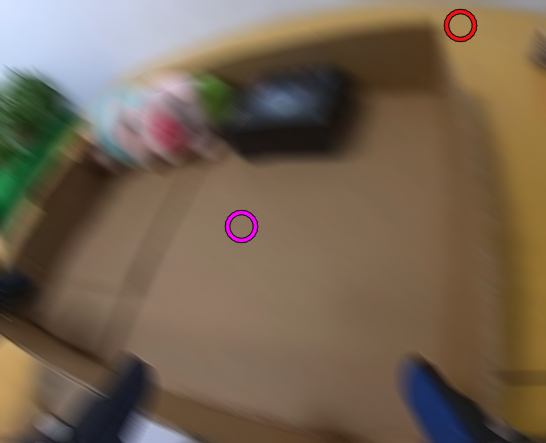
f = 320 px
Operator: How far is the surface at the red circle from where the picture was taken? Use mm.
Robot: roughly 431 millimetres
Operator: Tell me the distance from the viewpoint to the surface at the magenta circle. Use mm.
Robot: roughly 266 millimetres
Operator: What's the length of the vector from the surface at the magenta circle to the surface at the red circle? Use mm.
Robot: roughly 545 millimetres
